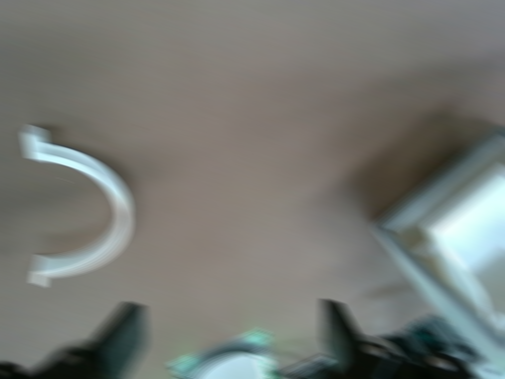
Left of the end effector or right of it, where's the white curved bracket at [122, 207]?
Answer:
Left
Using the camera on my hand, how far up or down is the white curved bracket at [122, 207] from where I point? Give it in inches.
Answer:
1.2 inches up
